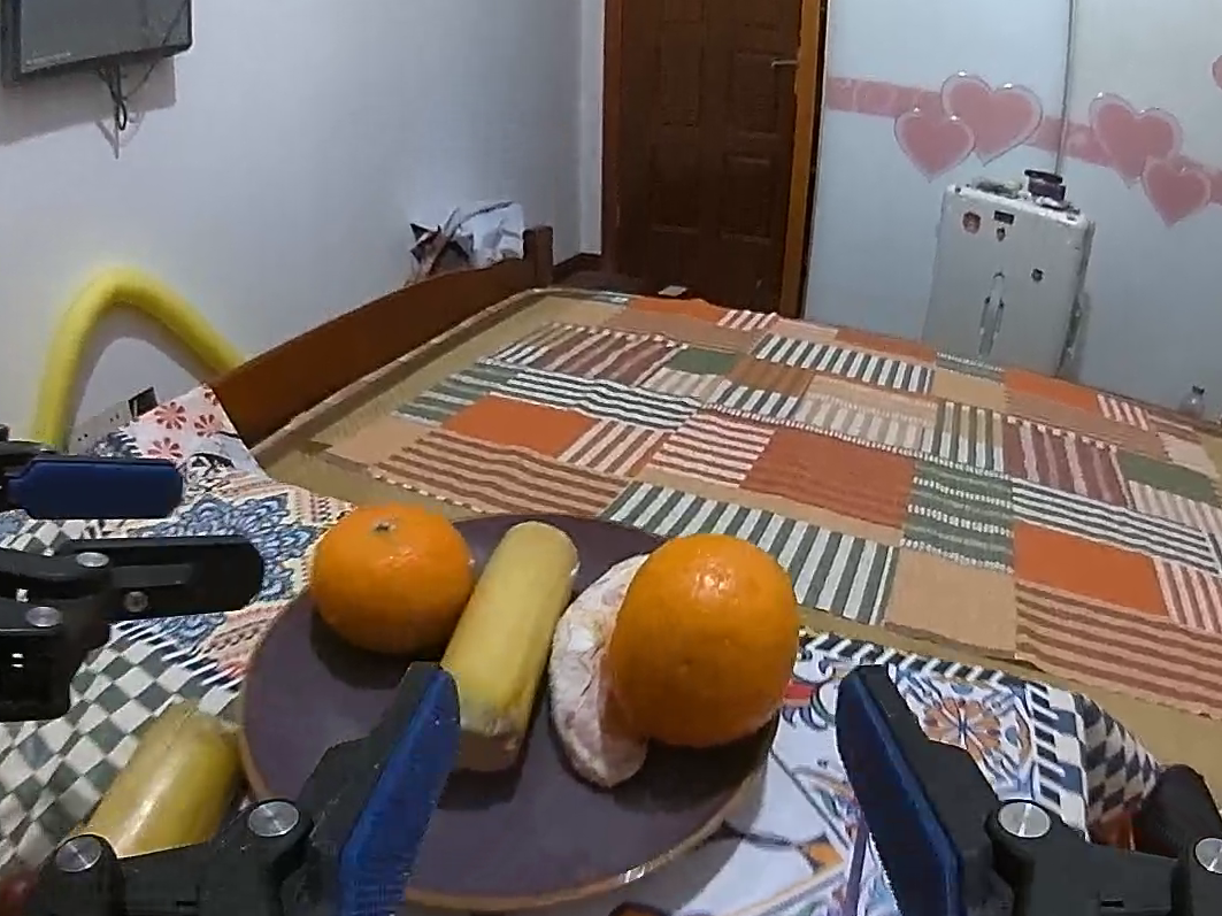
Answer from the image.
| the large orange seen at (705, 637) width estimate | 5.2 cm |
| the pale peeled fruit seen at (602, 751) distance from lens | 21.6 cm |
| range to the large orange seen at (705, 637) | 19.2 cm |
